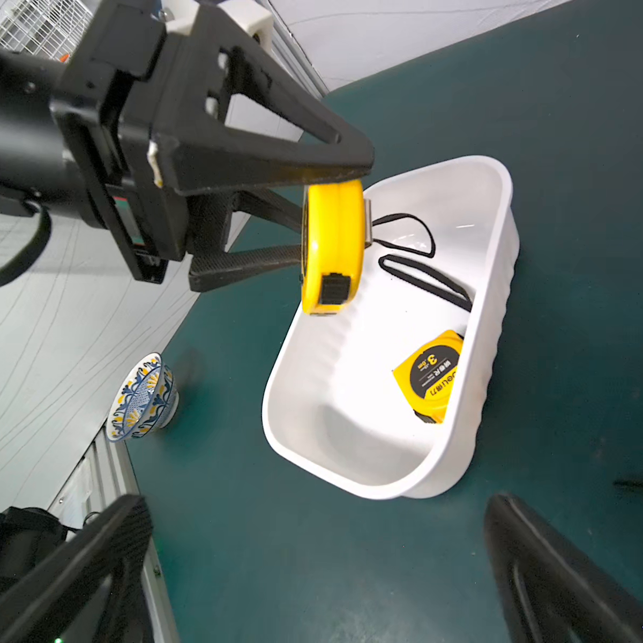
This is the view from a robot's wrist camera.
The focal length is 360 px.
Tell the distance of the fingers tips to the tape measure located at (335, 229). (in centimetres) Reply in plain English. Distance from the fingertips to the tape measure located at (335, 229): 9.5 cm.
